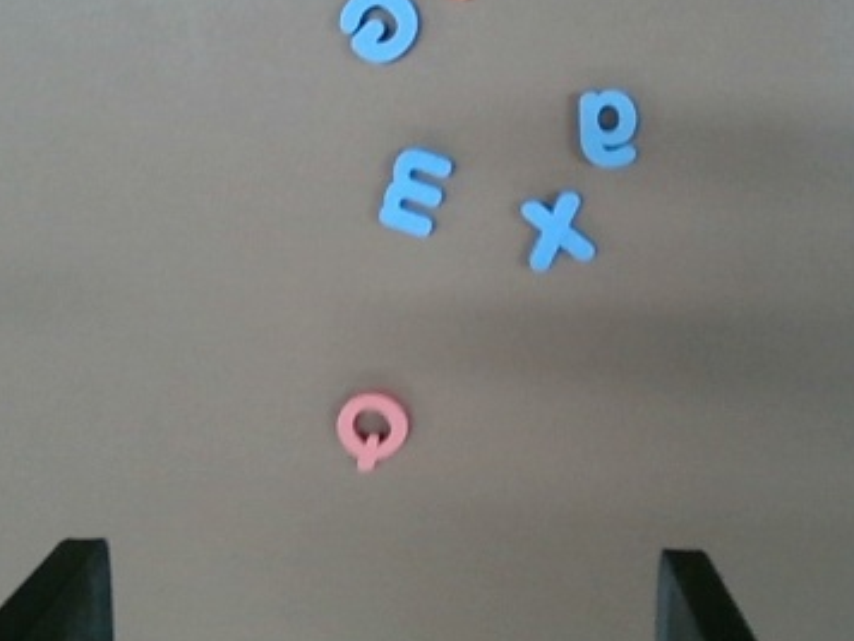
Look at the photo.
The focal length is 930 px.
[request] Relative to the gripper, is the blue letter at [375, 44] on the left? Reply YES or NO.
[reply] YES
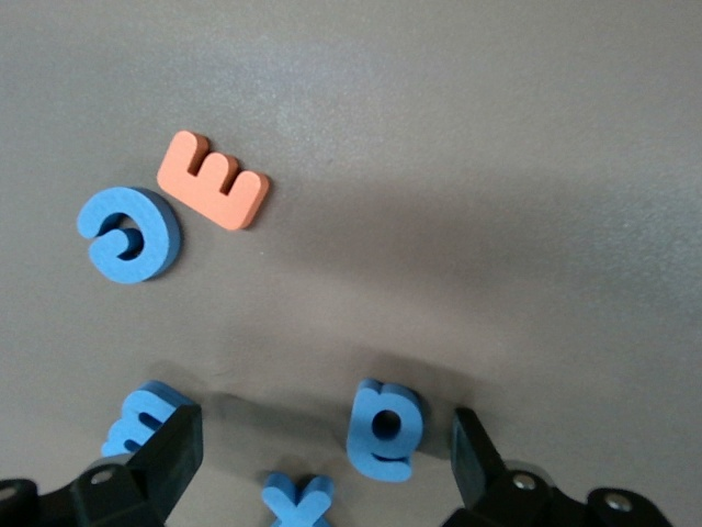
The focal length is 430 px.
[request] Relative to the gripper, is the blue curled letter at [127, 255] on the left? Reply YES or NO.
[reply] YES
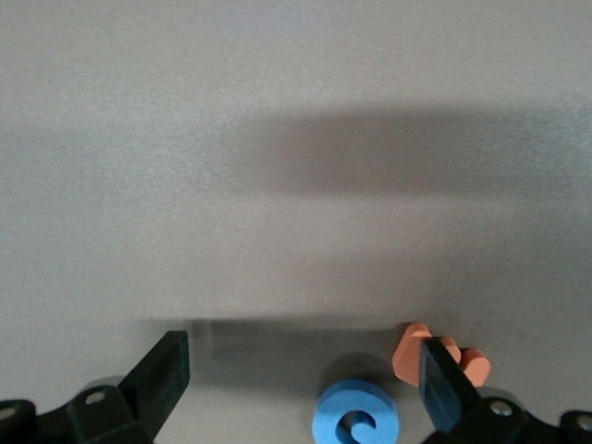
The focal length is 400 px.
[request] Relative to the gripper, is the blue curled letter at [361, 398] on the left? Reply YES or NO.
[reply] NO
